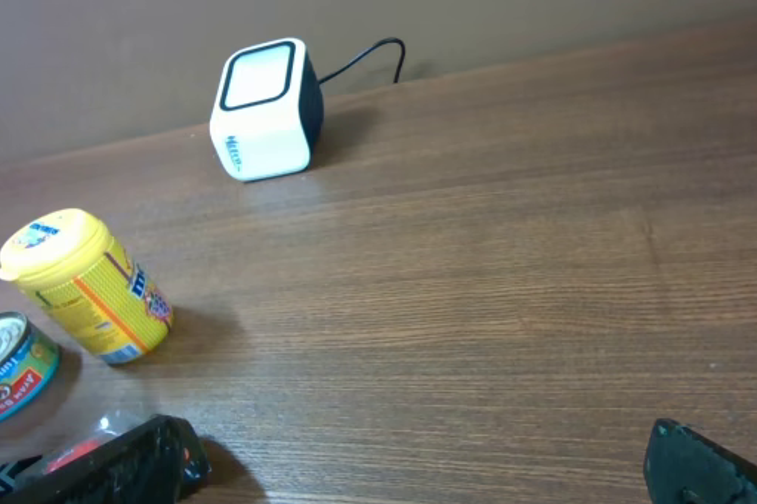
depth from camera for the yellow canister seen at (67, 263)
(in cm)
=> about 26.3 cm
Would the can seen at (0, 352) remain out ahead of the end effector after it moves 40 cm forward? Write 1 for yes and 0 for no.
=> 0
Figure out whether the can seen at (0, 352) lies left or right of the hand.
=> left
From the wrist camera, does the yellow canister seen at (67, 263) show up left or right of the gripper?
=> left
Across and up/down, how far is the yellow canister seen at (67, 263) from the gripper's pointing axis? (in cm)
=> left: 19.4 cm, down: 3.8 cm
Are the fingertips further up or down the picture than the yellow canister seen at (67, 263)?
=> down
